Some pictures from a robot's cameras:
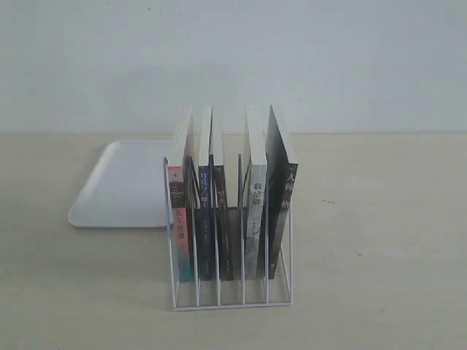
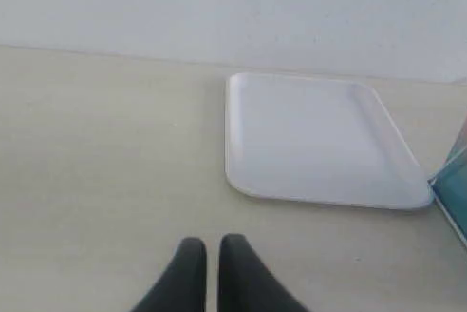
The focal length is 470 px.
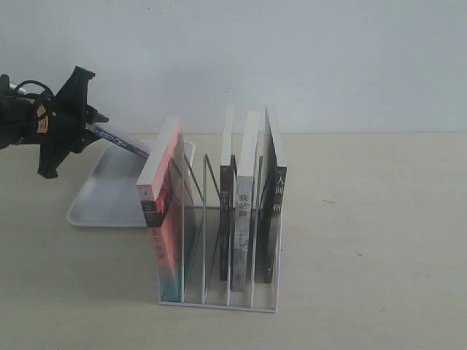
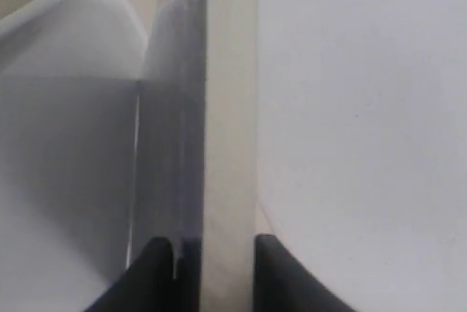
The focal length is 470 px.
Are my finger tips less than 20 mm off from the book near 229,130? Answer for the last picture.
no

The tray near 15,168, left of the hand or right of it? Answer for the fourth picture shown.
left

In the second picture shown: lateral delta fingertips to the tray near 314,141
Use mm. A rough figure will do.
111 mm right

